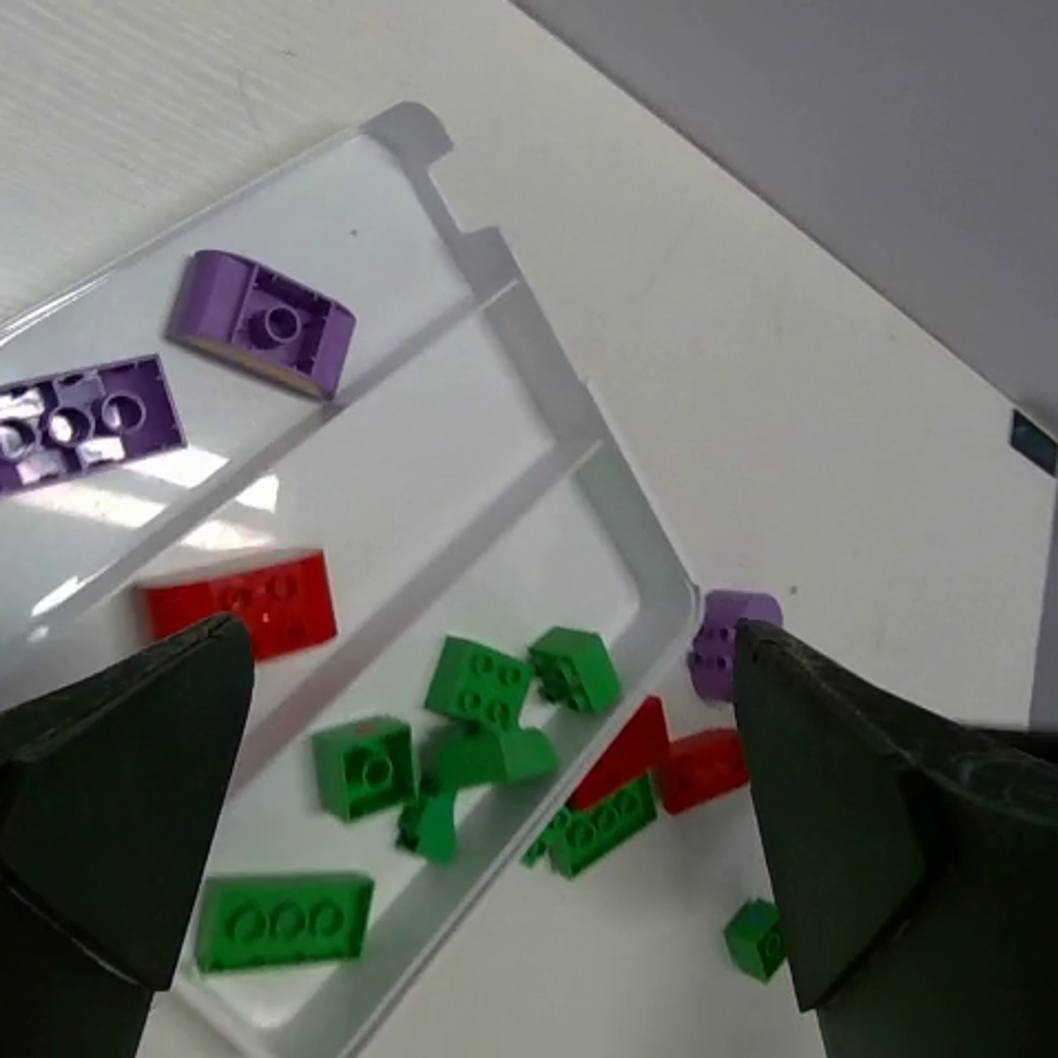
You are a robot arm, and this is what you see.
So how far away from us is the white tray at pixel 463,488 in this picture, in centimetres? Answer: 38.0 cm.
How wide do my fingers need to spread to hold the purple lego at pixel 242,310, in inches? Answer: 1.4 in.
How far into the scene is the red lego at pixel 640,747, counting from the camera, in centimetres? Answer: 43.2 cm.
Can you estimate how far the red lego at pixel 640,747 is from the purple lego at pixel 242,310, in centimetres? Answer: 27.5 cm.
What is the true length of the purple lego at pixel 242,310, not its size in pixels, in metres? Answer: 0.060 m.
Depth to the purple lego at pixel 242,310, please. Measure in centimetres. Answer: 29.4 cm.
